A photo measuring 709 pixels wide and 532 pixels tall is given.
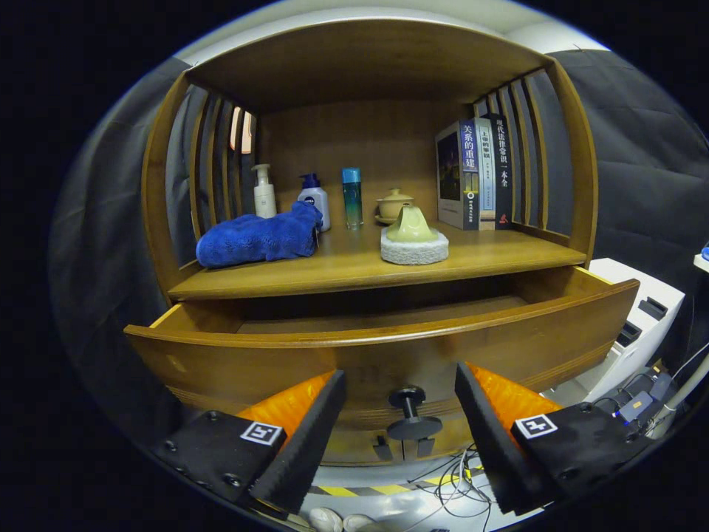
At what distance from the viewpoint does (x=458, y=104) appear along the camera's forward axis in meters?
0.457

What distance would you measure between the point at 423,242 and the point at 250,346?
0.197 m

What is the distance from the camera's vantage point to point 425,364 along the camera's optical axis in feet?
0.443

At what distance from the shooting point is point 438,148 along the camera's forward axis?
477 millimetres

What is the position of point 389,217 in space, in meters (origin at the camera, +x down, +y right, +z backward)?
(-0.117, 0.071, -0.497)

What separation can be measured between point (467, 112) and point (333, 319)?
0.654 m

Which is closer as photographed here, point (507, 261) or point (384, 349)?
point (384, 349)

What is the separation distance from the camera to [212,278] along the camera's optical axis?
0.911 feet

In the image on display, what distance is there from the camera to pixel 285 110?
47.5cm

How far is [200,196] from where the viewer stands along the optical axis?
0.311 m

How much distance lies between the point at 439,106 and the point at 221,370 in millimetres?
716

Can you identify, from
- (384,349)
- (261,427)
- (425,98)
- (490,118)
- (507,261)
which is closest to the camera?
(261,427)

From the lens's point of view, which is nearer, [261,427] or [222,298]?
[261,427]

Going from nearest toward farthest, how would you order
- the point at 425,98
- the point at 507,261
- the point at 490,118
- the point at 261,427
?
the point at 261,427, the point at 507,261, the point at 490,118, the point at 425,98

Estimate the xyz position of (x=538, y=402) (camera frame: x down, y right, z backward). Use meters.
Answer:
(0.071, 0.078, -0.067)

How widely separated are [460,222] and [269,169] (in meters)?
0.465

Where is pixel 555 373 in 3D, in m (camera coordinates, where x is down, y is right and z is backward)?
(0.113, 0.177, -0.140)

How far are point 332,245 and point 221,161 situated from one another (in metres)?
0.291

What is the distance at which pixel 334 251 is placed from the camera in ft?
1.105

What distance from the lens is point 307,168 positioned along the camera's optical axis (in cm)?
53.3

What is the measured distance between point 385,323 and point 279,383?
0.737ft

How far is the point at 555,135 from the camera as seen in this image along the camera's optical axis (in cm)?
65.1

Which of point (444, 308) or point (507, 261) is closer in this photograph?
point (507, 261)
